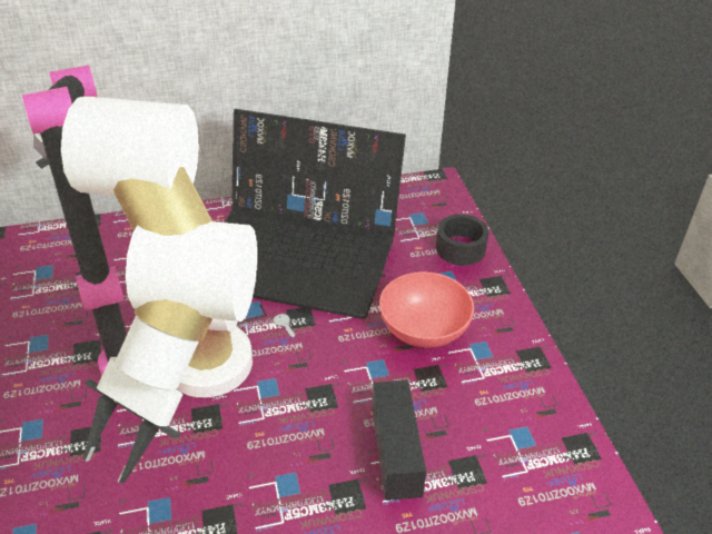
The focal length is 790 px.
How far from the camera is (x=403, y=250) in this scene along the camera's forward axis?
151.5cm

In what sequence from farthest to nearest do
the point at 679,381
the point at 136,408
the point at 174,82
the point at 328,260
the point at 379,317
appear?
the point at 679,381 → the point at 174,82 → the point at 328,260 → the point at 379,317 → the point at 136,408

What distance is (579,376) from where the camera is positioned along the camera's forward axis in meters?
2.45

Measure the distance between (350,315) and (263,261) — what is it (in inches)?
8.28

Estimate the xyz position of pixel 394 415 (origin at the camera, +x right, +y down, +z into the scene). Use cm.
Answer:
(5.6, 21.6, 114.4)

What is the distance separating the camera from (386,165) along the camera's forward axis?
146.9cm

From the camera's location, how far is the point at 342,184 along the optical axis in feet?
4.94

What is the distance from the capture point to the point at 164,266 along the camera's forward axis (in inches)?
32.65

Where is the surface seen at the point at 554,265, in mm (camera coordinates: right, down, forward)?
(715, -6, 2833)

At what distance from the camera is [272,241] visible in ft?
4.95

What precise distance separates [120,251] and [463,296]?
0.66 meters

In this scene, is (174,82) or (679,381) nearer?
(174,82)

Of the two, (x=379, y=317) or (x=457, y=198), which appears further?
(x=457, y=198)

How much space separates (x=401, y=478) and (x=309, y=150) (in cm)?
67.4

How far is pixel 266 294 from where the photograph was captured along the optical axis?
140.4cm

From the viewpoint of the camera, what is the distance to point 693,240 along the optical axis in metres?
2.71

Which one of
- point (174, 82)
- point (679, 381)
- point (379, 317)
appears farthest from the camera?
point (679, 381)

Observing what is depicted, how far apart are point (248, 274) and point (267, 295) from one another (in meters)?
0.52

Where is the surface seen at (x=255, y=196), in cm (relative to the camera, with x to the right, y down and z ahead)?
(-20.0, -14.0, 156.0)

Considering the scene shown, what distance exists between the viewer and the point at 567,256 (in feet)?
9.41

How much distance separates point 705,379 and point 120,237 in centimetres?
184.3

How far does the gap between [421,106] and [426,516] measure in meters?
0.96
